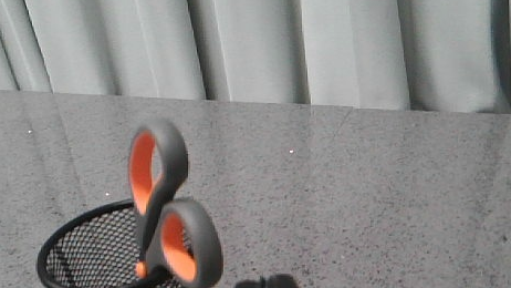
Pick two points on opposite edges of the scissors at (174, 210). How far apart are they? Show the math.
Real span: about 7.0 cm
Edges: (168, 121), (179, 281)
Span in pixels = sqrt((179 - 168)^2 + (281 - 121)^2) = 160 px
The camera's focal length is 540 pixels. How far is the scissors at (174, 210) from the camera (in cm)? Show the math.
Depth = focal length * real span / span in pixels = 540 * 7.0 / 160 = 23.6 cm
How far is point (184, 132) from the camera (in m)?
0.67
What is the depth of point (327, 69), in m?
0.69
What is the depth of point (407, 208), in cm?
47.0
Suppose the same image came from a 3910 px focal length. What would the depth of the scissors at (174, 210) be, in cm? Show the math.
Depth = focal length * real span / span in pixels = 3910 * 7.0 / 160 = 171.1 cm
